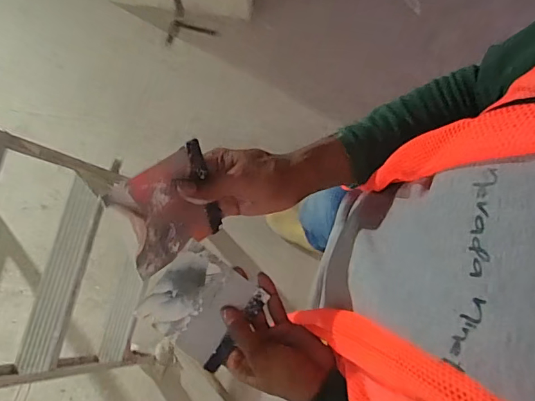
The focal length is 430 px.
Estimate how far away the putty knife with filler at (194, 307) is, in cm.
45.9
